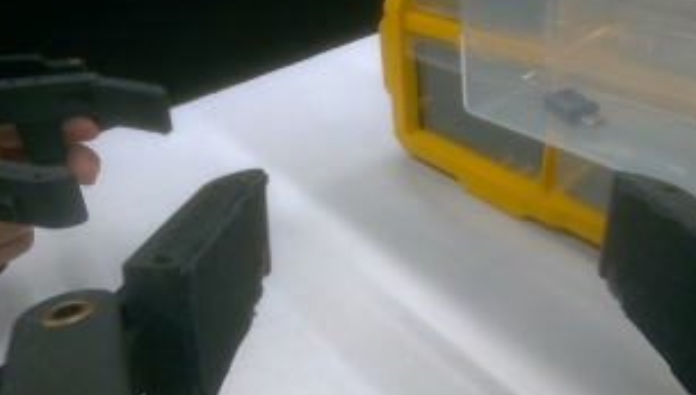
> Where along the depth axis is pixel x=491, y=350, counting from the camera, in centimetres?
~25.3 centimetres.
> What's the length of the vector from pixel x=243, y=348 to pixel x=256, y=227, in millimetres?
~206 millimetres.
